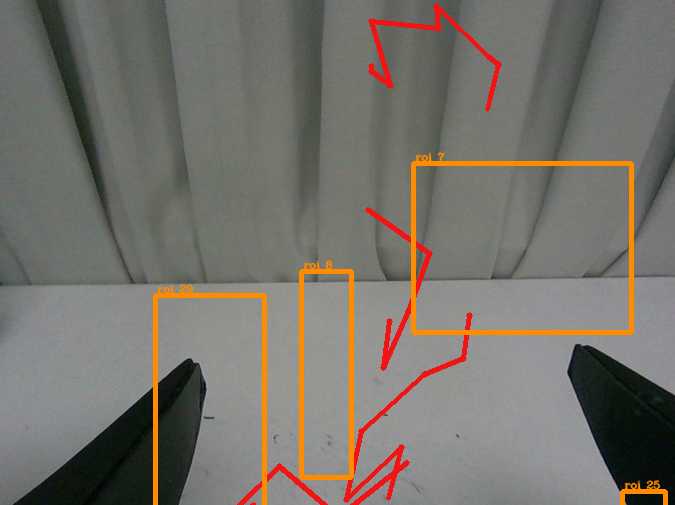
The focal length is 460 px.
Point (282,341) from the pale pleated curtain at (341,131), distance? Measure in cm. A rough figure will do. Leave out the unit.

23

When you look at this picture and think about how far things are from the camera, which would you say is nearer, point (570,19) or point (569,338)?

point (570,19)

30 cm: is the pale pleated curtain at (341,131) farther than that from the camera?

Yes.

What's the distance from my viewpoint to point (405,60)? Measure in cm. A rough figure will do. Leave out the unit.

44

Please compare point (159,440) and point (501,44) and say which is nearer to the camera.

point (159,440)

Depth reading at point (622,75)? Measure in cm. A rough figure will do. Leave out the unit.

43

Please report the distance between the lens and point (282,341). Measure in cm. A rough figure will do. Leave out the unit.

49

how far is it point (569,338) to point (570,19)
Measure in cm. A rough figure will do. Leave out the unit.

32

